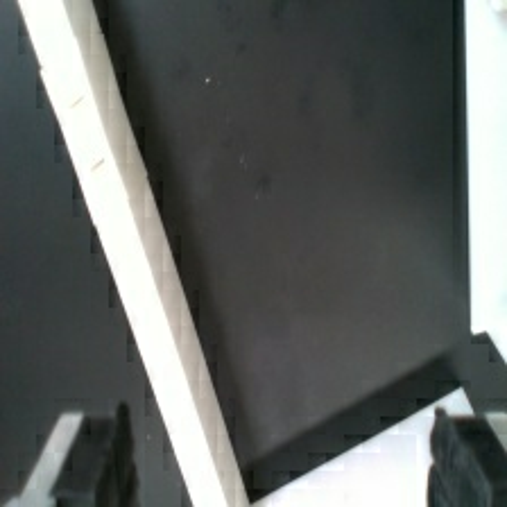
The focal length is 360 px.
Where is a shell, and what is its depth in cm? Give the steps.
Pixel: (136, 250)
Edge pixels: (106, 261), (169, 242)
Span in the image = sqrt((169 - 106)^2 + (261 - 242)^2) = 66 px
Actual span: about 3.8 cm
Distance from the camera = focal length * actual span / span in the image = 360 * 3.8 / 66 = 20.7 cm
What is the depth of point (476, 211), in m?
0.210
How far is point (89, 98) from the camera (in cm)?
18.1
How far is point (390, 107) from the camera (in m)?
0.202
